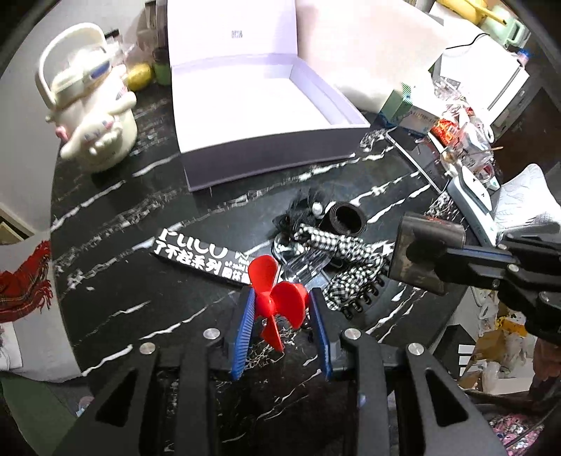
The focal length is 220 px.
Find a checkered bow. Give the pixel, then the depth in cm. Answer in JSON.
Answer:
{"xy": [359, 276], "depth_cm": 18.9}

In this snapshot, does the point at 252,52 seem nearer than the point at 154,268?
No

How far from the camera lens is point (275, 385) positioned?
15.9cm

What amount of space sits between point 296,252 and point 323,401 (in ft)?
0.50

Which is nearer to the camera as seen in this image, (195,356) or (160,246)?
(195,356)

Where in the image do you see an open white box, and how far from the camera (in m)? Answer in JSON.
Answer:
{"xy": [259, 105], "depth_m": 0.286}

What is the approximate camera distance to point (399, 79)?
0.27m

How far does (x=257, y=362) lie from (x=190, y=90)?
1.317 ft

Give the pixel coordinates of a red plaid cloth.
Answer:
[21, 284]

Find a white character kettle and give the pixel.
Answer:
(95, 109)

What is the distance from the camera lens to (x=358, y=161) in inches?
10.98

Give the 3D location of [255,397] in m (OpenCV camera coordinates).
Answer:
(-0.021, 0.142, 0.152)

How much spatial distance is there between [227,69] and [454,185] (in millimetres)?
446

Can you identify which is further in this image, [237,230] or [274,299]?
[237,230]

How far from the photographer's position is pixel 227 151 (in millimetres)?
188

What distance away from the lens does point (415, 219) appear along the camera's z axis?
0.11 metres

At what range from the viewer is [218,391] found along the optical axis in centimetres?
14.9

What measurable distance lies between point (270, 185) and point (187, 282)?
0.14 meters

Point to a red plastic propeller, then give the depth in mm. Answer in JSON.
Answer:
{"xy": [277, 295], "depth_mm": 111}

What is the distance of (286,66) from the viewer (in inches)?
12.10

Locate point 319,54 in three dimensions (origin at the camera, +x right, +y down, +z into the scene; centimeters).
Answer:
(7.0, -32.4, 27.5)

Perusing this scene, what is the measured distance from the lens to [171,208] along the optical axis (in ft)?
0.67

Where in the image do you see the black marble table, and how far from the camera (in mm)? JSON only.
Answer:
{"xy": [123, 281], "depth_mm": 168}
